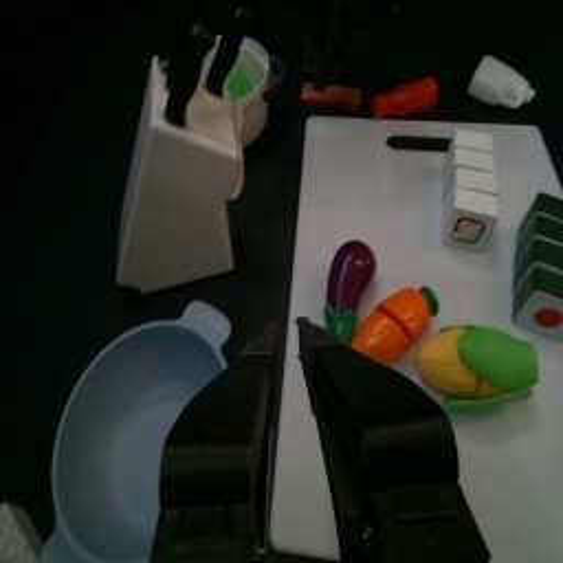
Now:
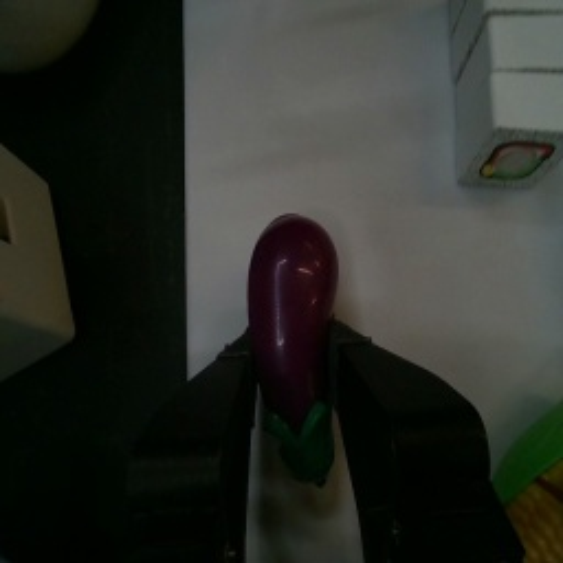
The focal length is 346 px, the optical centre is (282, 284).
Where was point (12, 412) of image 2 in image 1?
[210, 280]
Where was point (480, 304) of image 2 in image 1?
[463, 292]
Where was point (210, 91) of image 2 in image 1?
[331, 170]
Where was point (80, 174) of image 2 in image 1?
[260, 189]
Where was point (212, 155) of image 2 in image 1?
[329, 196]
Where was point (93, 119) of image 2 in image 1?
[269, 168]
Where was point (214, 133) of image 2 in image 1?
[331, 187]
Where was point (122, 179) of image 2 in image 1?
[281, 196]
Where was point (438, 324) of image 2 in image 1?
[440, 295]
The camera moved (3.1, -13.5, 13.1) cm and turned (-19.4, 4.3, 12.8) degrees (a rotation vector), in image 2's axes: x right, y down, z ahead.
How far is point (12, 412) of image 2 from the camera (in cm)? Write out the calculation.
Same point in image 1: (210, 280)
Lens distortion: small, but non-square pixels can throw off triangulation
Estimated depth ≈ 16.4 cm
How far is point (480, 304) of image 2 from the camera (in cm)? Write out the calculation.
Same point in image 1: (463, 292)
Lens distortion: small
Corrected for the turn = (463, 292) rotated by (19.4, -4.3, -12.8) degrees = (426, 134)
Disparity in y = 134 − 304 = -170 px
Pixels from centre = 134 − 284 = -150 px
Depth = (focal length × move down − pixels from centre × move ahead) / disparity = (346 × (-13.5) − (-150) × 13.1) / (-170) = (-4671 − (-1965)) / (-170) = -2706 / (-170) = 15.9 cm
